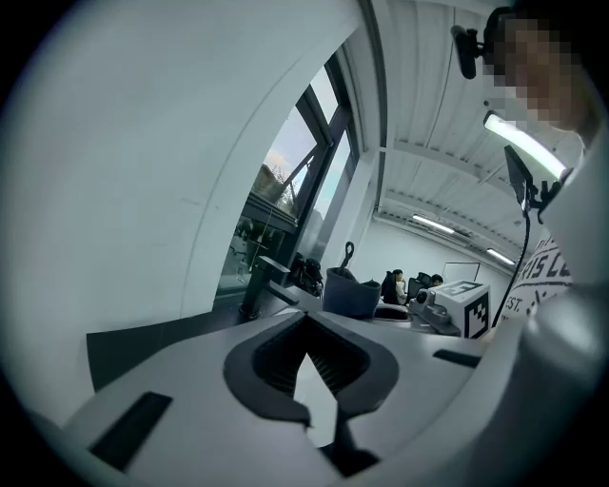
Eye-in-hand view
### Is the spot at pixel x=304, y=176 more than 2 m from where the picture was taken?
No.

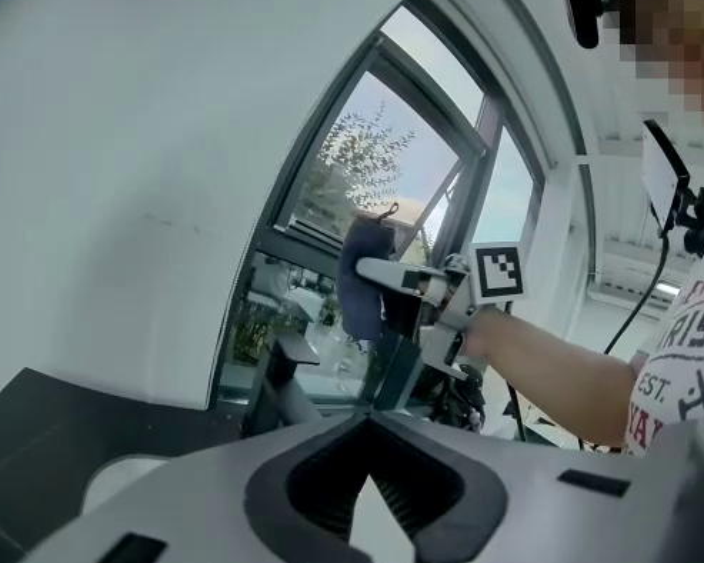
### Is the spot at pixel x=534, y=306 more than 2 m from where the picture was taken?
No.

